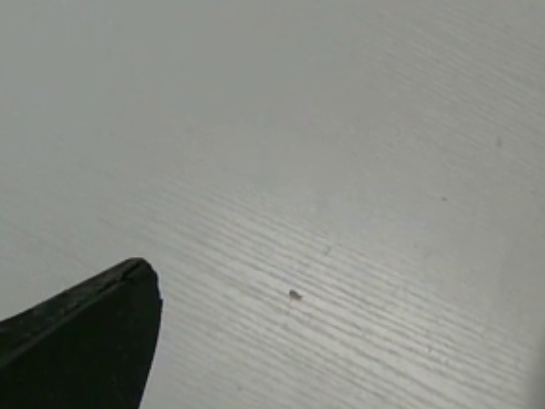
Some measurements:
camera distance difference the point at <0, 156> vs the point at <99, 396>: 0.28 meters
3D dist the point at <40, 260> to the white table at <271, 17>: 0.19 meters
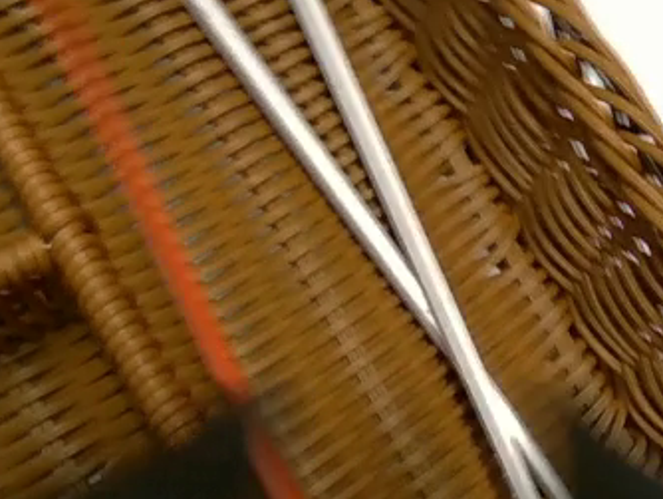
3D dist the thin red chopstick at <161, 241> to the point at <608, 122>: 0.12 meters
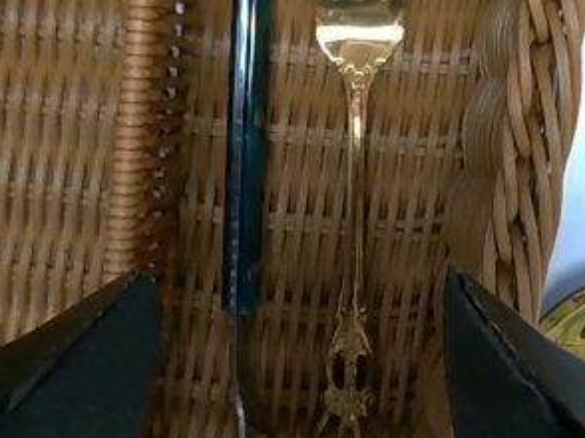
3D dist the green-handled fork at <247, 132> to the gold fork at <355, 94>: 0.03 meters
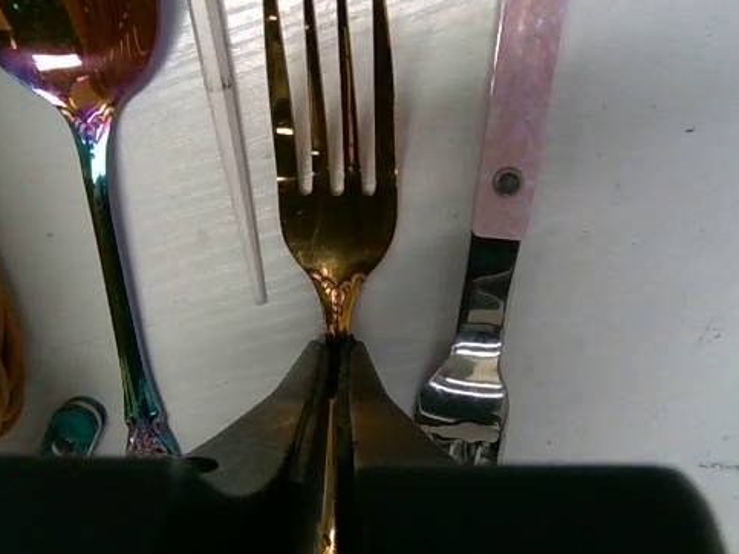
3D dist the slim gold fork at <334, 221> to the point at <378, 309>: 0.03 meters
